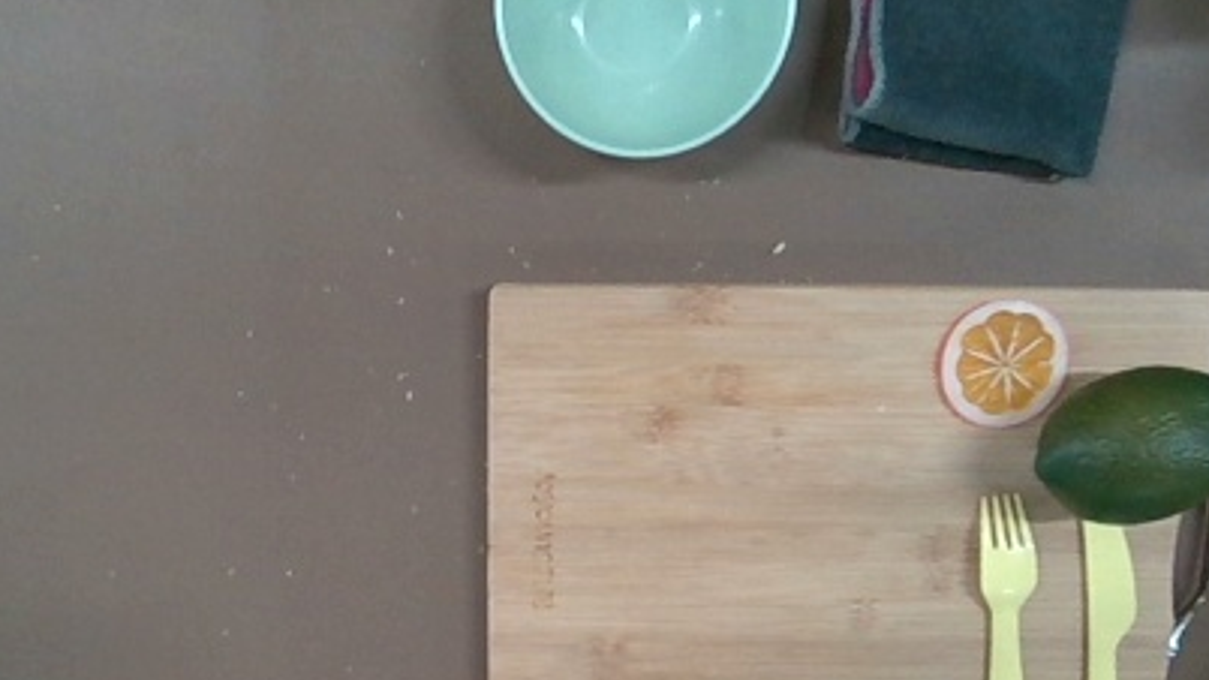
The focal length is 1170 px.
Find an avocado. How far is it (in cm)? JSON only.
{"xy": [1144, 443], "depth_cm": 47.3}
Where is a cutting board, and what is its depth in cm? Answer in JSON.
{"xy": [735, 482], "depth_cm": 54.6}
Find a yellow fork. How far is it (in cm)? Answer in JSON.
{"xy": [1009, 567], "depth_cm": 53.8}
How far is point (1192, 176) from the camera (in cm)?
51.8
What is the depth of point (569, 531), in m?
0.555
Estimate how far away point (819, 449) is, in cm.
54.0
